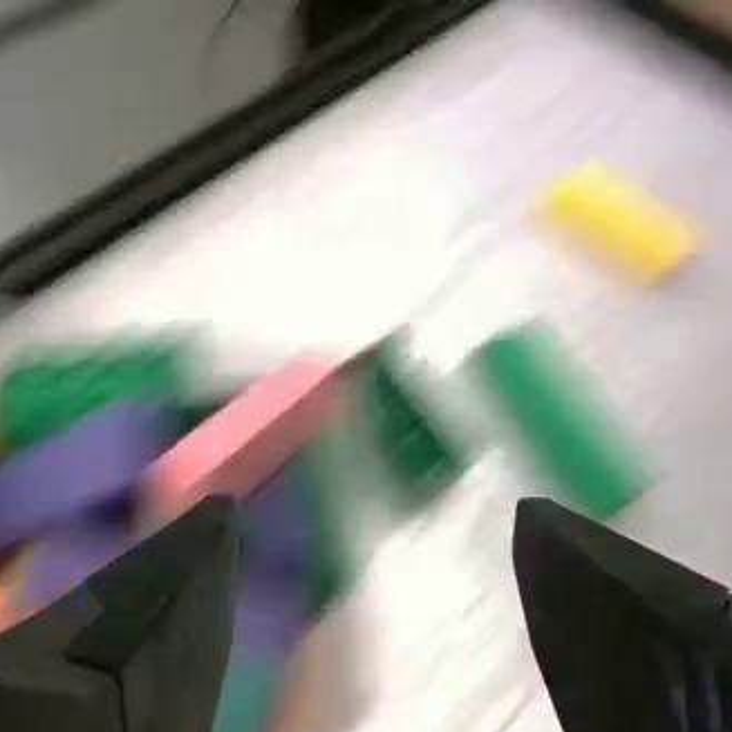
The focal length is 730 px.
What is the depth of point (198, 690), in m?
0.084
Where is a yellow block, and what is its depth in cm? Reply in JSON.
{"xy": [616, 220], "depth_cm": 38.6}
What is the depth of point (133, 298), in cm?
32.5
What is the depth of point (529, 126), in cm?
43.8
